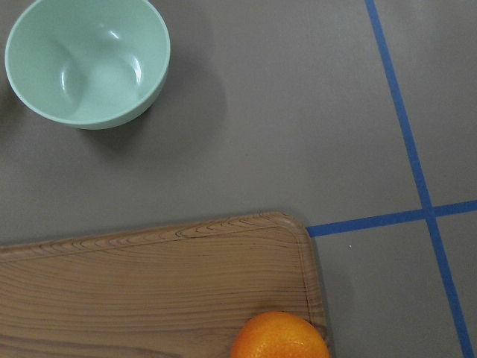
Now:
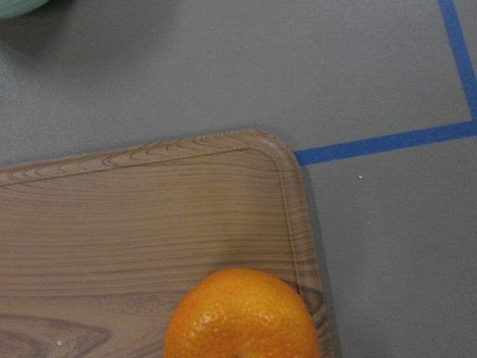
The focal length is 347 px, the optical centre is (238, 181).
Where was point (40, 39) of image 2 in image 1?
[123, 138]
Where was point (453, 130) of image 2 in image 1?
[409, 215]
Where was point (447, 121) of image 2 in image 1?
[406, 209]
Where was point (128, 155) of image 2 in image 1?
[193, 229]
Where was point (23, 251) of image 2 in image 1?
[117, 298]
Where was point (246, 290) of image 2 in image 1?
[287, 327]
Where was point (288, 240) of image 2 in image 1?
[304, 291]
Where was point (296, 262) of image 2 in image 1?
[310, 307]
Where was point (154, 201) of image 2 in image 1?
[212, 263]
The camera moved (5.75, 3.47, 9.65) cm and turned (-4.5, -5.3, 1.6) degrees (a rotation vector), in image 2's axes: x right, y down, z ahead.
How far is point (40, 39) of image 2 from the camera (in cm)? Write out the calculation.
In image 1: (123, 138)
Lens distortion: small
Without the rotation = (123, 138) rotated by (4.5, 5.3, -1.6) degrees = (155, 114)
Parallax in x = 155 - 40 = 115 px
Pixels from centre = 155 - 238 = -83 px
Depth = (focal length · move right - pixels from centre · move ahead) / parallax = (347 · 5.75 - (-83) · 9.65) / 115 = (1995.25 - (-800.95)) / 115 = 2796.2 / 115 = 24.3 cm
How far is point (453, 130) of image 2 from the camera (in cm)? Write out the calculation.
In image 1: (409, 215)
Lens distortion: small
Without the rotation = (409, 215) rotated by (4.5, 5.3, -1.6) degrees = (451, 183)
Parallax in y = 183 - 130 = 53 px
Pixels from centre = 183 - 181 = 2 px
Depth = (focal length · move down - pixels from centre · move ahead) / parallax = (347 · 3.47 - 2 · 9.65) / 53 = (1204.09 - 19.3) / 53 = 1184.79 / 53 = 22.4 cm
